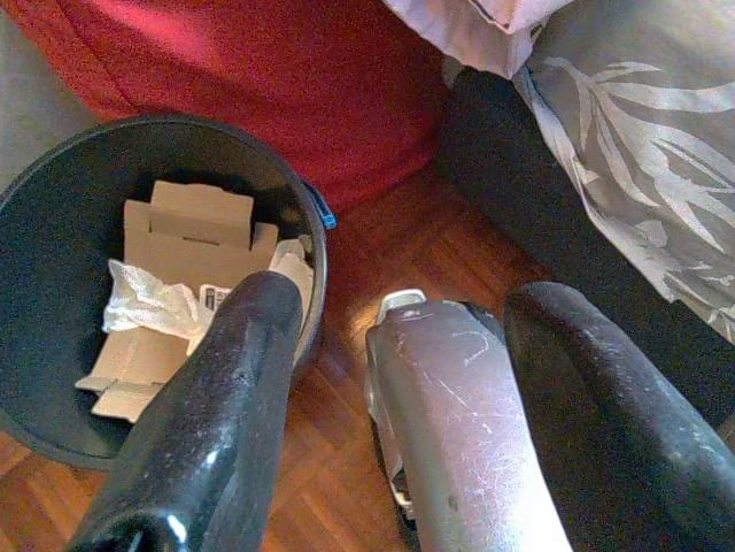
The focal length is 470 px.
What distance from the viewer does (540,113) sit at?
43.8 cm

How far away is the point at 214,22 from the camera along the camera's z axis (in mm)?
356

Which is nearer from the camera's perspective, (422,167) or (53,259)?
(53,259)

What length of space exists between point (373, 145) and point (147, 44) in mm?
301

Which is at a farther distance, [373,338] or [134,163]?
[134,163]

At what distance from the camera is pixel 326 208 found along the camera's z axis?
397 mm

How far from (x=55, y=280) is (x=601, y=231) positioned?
550 mm

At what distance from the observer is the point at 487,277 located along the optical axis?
25.83 inches

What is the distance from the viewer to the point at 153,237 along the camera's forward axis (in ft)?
1.615

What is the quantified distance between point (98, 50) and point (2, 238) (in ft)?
0.600

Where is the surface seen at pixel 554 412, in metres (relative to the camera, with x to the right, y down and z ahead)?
(0.033, 0.023, 0.079)

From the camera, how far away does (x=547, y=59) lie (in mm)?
411

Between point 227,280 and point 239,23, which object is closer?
point 239,23

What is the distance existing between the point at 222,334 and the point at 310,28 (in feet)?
1.326

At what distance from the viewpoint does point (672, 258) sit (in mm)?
420

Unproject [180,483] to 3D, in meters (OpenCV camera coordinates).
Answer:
(-0.021, 0.023, 0.052)

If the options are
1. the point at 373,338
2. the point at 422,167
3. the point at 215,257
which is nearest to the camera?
the point at 373,338

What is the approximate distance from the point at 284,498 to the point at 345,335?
218 mm

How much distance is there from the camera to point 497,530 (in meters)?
0.123

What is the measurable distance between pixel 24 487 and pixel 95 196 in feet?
1.294

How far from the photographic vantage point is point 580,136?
0.412 metres

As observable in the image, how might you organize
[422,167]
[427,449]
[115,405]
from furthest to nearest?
[422,167]
[115,405]
[427,449]

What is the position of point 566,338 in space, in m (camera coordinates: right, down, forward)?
(0.033, 0.010, 0.076)
